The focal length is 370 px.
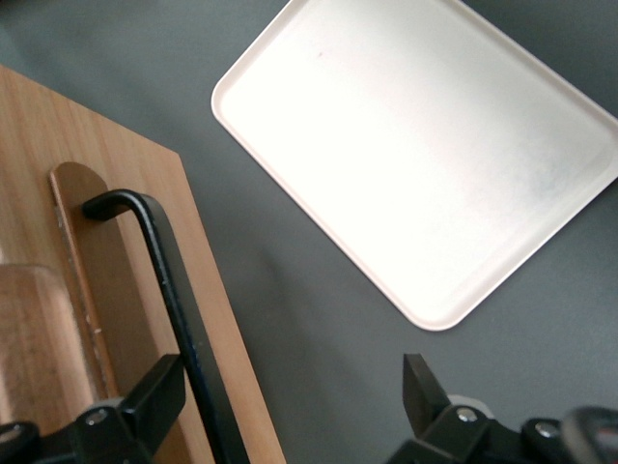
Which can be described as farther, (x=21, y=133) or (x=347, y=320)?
(x=347, y=320)

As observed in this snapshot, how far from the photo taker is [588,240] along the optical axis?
13.81 inches

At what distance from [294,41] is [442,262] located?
0.30 m

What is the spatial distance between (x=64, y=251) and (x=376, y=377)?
322mm

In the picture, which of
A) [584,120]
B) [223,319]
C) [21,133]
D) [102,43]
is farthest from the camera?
[102,43]

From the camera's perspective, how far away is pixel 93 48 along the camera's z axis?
503mm

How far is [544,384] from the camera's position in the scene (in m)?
0.35

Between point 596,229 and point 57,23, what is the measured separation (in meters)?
0.71

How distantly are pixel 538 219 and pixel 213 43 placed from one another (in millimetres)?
421

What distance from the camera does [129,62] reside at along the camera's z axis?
48.8cm

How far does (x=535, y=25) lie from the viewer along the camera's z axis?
0.37 meters

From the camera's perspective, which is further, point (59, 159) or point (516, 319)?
point (516, 319)

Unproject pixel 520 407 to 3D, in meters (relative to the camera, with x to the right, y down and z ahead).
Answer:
(0.201, 0.169, 0.356)

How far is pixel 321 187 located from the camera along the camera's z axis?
16.35 inches

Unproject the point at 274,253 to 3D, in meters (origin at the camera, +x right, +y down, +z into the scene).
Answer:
(-0.044, 0.024, 0.426)

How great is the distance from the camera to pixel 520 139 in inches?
14.53

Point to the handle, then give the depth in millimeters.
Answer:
(169, 280), 159 millimeters

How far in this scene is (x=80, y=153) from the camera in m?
0.20
